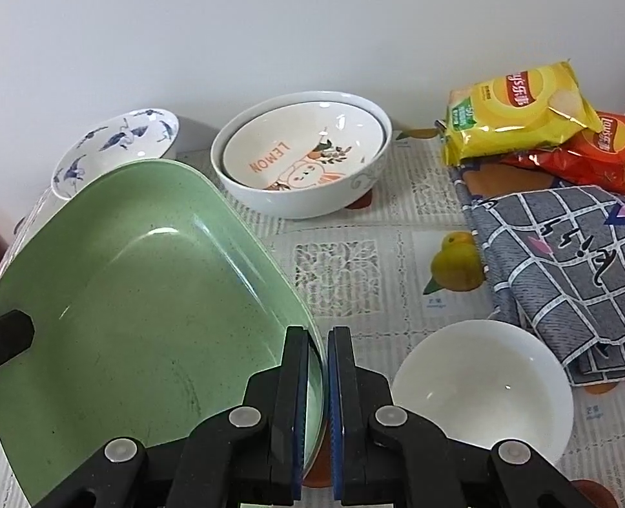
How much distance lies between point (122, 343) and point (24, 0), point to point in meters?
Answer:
They're about 0.536 metres apart.
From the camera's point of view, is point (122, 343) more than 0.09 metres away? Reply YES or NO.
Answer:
YES.
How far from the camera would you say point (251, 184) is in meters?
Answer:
Estimated at 0.432 metres.
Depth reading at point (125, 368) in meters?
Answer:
0.147 metres, roughly.
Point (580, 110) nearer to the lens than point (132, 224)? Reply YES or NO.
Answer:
NO.
